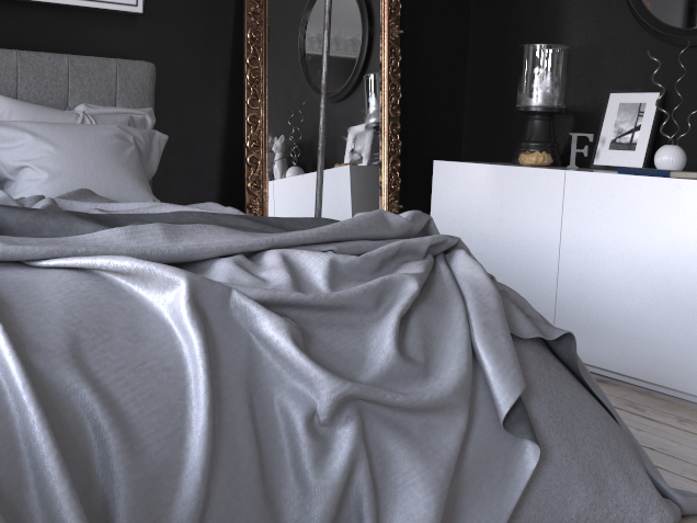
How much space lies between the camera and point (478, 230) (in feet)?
16.0

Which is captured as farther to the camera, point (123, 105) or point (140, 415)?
point (123, 105)

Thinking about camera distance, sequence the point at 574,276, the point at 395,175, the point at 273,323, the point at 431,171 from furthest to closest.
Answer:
the point at 431,171, the point at 395,175, the point at 574,276, the point at 273,323

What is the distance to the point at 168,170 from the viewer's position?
4859 millimetres

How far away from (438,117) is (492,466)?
3.75 meters

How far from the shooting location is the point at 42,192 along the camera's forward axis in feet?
12.2

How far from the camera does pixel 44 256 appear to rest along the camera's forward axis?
2126 millimetres

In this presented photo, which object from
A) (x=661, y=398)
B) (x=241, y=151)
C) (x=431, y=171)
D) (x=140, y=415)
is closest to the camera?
(x=140, y=415)

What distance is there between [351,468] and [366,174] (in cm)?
342

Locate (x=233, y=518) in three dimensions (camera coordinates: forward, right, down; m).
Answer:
(1.95, -0.23, 0.51)

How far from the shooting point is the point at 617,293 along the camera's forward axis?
4165 millimetres

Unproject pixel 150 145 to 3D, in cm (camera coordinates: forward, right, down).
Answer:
(426, -87, -51)

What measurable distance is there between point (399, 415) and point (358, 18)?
3524 mm

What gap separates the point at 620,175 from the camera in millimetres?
4130

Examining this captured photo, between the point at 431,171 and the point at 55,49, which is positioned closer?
the point at 55,49

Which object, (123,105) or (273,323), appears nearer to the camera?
(273,323)

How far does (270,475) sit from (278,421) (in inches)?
4.5

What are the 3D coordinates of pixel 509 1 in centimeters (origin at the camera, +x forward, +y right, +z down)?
(556, 92, -149)

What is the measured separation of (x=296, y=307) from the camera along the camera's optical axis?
222 centimetres

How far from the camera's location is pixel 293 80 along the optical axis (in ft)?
16.7

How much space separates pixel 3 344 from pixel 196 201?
322cm

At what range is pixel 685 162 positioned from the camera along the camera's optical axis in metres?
4.30

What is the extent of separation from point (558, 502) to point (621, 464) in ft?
0.75
